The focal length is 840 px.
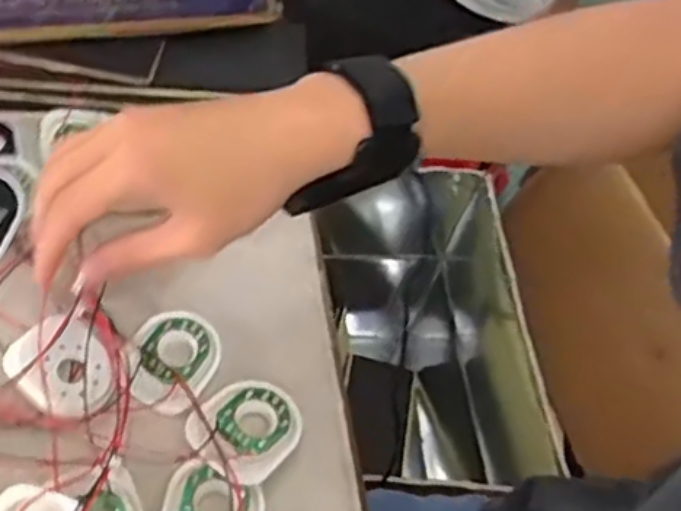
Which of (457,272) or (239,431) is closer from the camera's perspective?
(239,431)

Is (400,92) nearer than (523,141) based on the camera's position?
Yes

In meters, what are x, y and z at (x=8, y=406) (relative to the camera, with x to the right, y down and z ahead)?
(-0.170, 0.079, 0.417)

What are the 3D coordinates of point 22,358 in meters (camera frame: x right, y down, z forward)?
(-0.164, 0.055, 0.422)

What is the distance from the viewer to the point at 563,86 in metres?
0.432

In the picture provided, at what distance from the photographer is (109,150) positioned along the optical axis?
366 millimetres

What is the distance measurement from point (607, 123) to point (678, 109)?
31mm

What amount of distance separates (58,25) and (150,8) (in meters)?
0.061

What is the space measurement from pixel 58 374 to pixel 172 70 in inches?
8.90

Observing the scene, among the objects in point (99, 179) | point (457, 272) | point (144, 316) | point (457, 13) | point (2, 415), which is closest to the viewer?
point (99, 179)

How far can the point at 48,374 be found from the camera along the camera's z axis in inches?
16.88

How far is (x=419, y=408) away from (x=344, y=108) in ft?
3.012

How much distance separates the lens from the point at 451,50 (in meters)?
0.435

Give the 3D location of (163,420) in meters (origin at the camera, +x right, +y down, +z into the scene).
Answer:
(-0.093, 0.087, 0.442)

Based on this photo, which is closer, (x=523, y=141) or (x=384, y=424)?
(x=523, y=141)

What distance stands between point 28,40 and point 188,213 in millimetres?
216

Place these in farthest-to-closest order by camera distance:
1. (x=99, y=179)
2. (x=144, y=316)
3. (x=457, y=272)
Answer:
(x=457, y=272)
(x=144, y=316)
(x=99, y=179)

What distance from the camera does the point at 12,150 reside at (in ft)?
1.682

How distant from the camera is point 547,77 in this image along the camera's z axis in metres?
0.432

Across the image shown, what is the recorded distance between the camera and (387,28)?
3.297 ft

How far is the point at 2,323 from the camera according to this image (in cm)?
44.7

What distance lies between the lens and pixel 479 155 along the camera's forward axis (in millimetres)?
458

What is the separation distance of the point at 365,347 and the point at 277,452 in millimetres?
925
